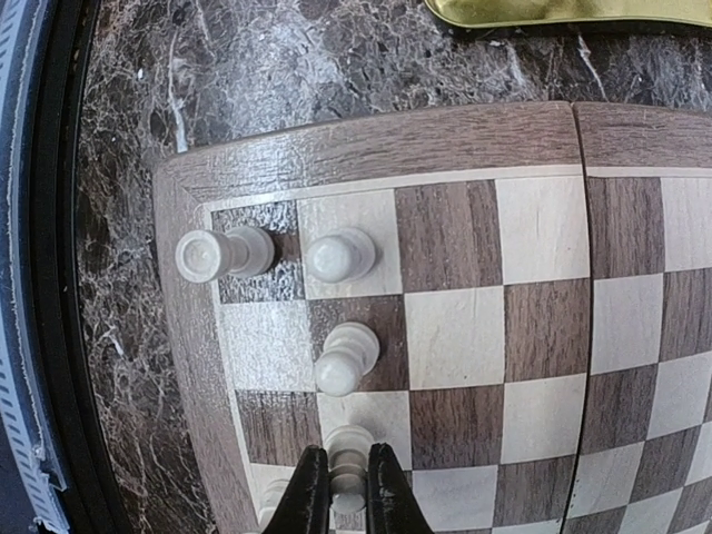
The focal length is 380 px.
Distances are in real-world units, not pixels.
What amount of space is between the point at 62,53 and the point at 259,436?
0.231 meters

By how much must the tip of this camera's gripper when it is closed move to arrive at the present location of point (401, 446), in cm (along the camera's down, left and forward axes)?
(0.6, -1.8, 2.1)

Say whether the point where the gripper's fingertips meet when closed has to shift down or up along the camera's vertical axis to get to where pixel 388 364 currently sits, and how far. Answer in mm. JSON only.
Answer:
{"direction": "up", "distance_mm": 23}

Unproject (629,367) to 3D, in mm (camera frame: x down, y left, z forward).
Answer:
(33, -93, 98)

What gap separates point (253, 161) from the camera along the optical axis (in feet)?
0.377

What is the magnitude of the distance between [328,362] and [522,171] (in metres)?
0.075

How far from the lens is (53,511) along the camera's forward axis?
0.638 feet

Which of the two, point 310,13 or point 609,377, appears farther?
point 310,13

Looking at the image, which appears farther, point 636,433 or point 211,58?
point 211,58

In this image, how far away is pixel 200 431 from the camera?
12.9 centimetres

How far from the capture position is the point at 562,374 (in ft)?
0.337

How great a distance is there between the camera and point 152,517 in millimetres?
174

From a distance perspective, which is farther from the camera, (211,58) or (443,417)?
(211,58)

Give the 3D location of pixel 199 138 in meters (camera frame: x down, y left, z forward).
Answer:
(-0.054, 0.060, 0.144)

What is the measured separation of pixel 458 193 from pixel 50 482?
1.025ft

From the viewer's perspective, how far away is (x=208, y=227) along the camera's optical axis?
0.393 ft

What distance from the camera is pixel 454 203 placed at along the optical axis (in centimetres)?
10.5

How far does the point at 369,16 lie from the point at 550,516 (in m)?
0.203

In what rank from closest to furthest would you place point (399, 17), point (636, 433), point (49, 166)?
point (636, 433) < point (399, 17) < point (49, 166)

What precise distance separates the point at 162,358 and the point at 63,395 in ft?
0.305

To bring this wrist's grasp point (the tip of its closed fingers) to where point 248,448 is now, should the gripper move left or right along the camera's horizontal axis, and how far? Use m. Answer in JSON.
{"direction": "left", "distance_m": 0.036}

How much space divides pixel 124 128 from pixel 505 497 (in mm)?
221

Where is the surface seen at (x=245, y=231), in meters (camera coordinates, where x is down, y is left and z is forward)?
(-0.010, 0.029, 0.108)

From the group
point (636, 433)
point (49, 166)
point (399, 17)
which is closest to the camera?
point (636, 433)

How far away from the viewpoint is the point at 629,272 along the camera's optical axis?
0.096 metres

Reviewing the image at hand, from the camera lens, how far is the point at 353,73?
0.131m

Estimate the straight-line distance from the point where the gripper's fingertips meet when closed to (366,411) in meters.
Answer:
0.024
